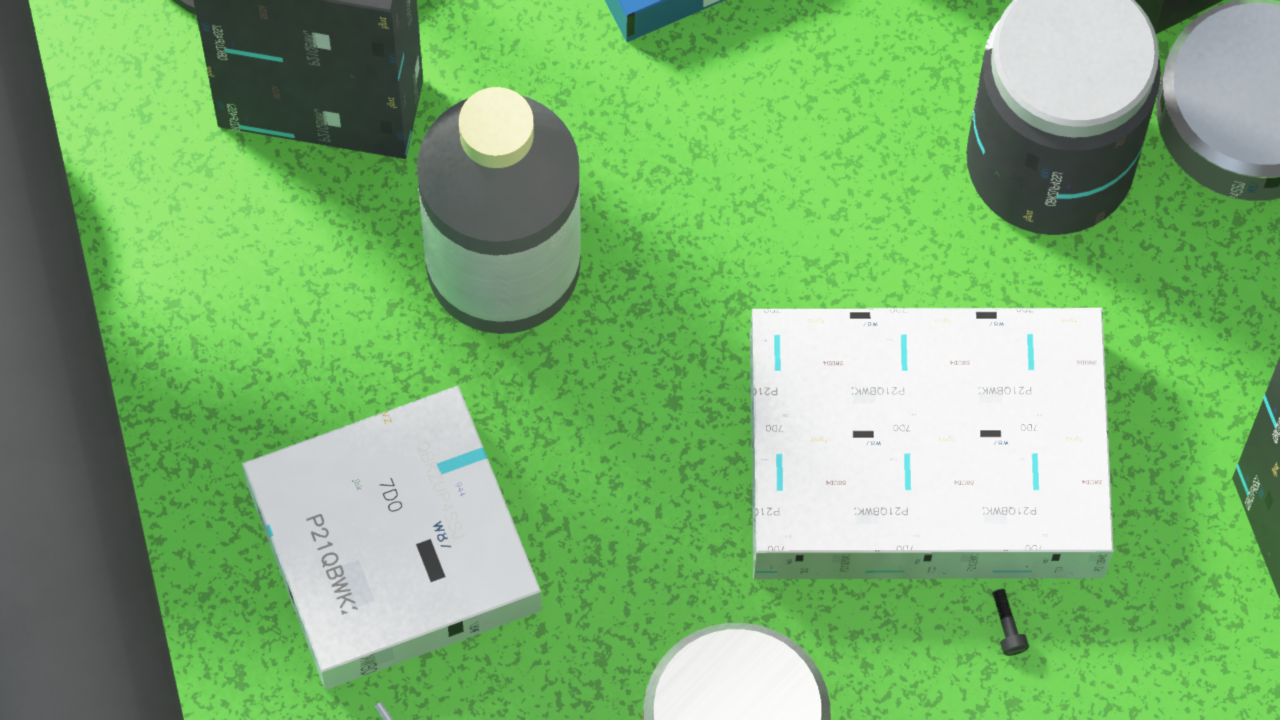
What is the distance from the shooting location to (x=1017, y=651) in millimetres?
1908

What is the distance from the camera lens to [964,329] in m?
1.925

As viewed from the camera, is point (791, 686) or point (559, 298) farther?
point (559, 298)

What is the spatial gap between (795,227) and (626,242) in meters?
0.074

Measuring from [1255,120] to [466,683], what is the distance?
41.9 cm

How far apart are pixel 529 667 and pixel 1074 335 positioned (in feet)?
0.886

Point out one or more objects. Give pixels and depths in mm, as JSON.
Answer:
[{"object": "bolt", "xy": [1009, 627], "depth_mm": 1907}, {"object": "box", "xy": [929, 444], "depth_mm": 1906}]

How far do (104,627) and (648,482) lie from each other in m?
0.394

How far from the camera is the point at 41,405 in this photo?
1.615 meters

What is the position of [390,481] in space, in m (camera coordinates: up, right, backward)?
(-0.051, -0.105, -1.908)

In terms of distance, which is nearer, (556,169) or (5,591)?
(5,591)

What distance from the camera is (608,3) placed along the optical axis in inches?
79.22

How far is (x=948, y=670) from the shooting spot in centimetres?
190.9

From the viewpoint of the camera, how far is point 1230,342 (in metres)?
1.964

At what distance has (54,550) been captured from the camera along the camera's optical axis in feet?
5.244

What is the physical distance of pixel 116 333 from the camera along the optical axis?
6.432 ft

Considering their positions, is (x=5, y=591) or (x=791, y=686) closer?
(x=5, y=591)

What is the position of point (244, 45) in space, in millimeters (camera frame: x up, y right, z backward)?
(132, -166, -1907)
